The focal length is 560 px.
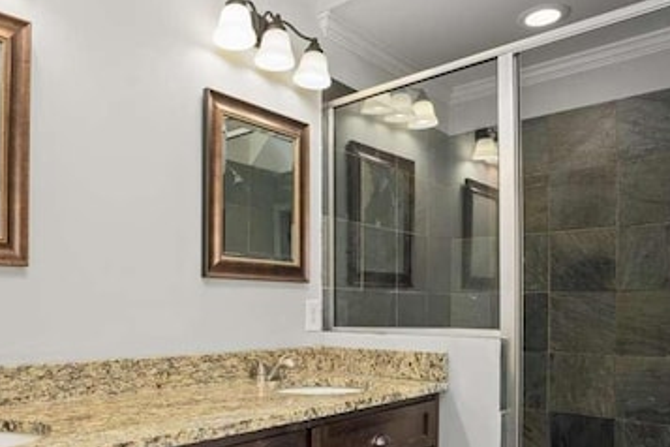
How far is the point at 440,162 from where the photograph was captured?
2585 millimetres

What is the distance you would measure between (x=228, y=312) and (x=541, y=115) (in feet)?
6.76

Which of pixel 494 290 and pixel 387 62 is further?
pixel 387 62

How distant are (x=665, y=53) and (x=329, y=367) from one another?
211cm

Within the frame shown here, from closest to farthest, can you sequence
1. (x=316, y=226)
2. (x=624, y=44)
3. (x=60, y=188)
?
1. (x=60, y=188)
2. (x=316, y=226)
3. (x=624, y=44)

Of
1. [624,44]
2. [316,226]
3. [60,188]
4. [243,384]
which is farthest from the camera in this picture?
[624,44]

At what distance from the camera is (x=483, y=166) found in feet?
7.61

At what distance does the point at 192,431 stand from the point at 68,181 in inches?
33.4

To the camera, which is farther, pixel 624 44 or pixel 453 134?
pixel 624 44

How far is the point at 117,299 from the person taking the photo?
5.40 ft

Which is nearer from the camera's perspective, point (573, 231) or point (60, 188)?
point (60, 188)

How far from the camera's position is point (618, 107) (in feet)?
9.99

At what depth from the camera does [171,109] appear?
1900 millimetres

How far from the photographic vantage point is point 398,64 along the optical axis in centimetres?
310

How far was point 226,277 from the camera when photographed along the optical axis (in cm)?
202

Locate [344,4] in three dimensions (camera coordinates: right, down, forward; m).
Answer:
(0.02, -0.91, 2.56)

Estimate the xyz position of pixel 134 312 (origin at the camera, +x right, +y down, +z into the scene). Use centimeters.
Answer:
(-63, 28, 169)

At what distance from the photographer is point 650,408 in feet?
9.08

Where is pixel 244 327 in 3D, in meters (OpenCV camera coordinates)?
(-0.35, 0.40, 2.09)

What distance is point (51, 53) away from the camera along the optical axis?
5.14 ft

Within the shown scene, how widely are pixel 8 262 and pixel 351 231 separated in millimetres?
1491

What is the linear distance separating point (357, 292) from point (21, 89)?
1534 mm

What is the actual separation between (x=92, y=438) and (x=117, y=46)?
124cm
